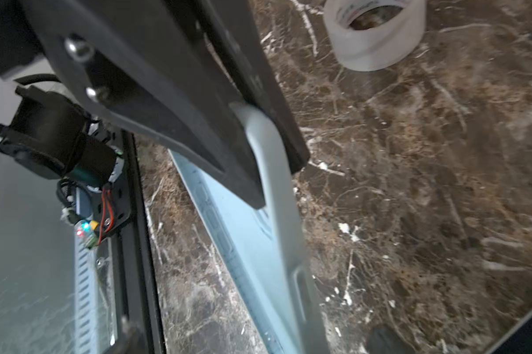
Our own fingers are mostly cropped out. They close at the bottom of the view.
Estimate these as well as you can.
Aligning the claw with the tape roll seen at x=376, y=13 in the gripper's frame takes fourteen centimetres right and nine centimetres up.
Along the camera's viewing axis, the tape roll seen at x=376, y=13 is thirty-four centimetres out.
